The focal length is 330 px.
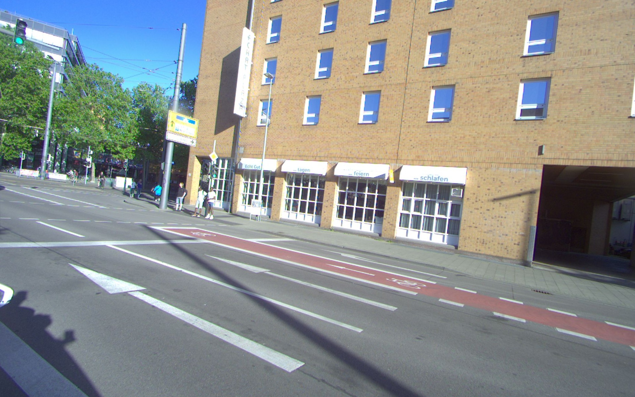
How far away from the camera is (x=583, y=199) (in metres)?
26.1

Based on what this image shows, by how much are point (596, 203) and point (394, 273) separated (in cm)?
2567

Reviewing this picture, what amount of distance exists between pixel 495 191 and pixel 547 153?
96.9 inches

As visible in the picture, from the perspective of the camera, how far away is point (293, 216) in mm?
20963

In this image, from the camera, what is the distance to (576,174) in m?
15.7

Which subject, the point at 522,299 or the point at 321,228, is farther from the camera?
the point at 321,228

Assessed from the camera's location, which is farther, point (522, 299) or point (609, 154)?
point (609, 154)

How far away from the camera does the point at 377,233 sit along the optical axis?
17872mm

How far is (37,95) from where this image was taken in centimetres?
4786

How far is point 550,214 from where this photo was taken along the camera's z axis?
2739cm

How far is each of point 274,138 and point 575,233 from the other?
25.1 meters

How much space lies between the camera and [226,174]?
2450 centimetres

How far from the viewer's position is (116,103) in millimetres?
56258

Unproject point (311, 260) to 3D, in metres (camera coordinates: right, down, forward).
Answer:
(-0.23, 1.50, 9.59)

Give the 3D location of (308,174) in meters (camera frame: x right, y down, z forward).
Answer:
(-0.66, -1.95, 19.81)

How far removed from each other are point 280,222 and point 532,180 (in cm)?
1367

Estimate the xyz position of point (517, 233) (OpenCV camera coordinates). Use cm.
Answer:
(874, 109, 1439)

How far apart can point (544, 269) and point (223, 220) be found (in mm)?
15933

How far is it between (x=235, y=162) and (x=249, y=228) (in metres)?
8.15

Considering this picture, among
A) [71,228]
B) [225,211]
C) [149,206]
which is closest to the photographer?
[71,228]

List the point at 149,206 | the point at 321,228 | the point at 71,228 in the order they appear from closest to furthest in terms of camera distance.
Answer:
the point at 71,228
the point at 321,228
the point at 149,206

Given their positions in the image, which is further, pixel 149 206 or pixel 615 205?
pixel 615 205

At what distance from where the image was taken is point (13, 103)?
150 feet
